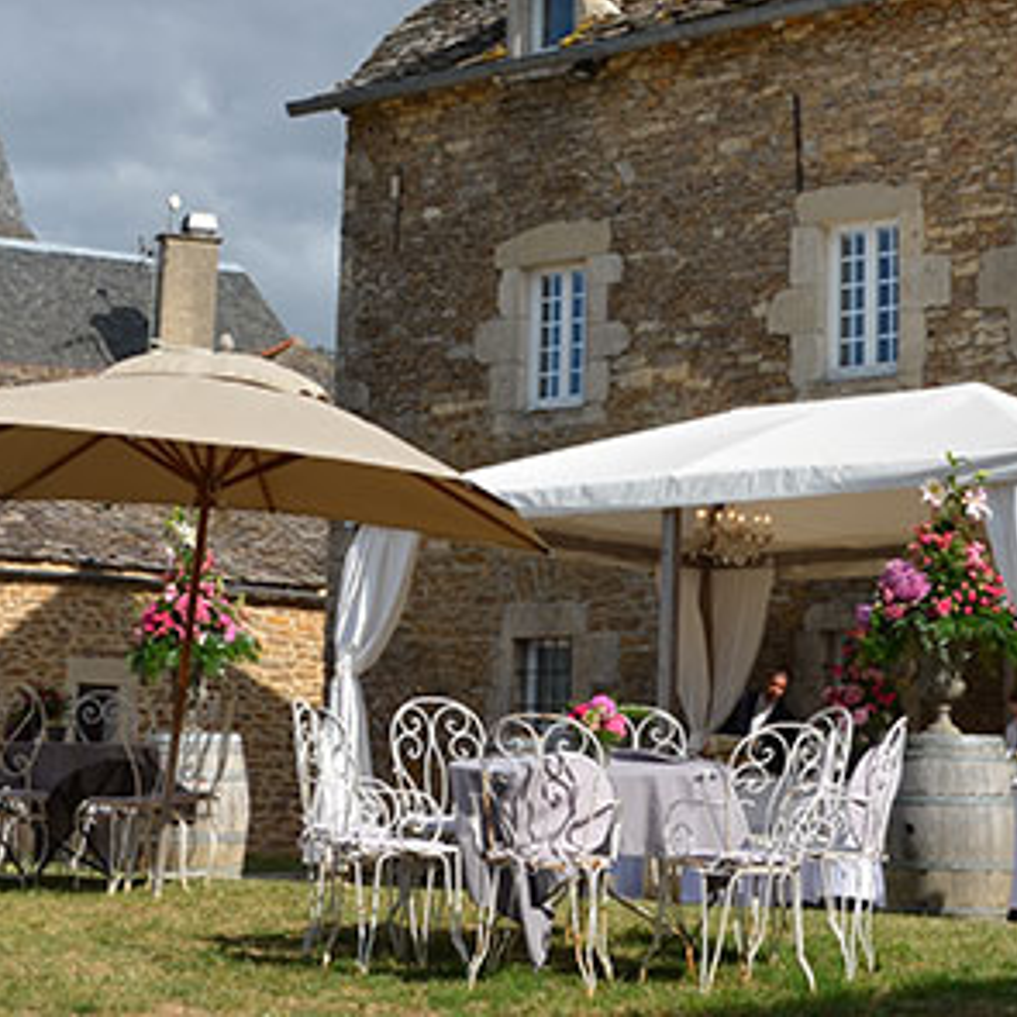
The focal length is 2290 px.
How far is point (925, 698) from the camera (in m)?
8.930
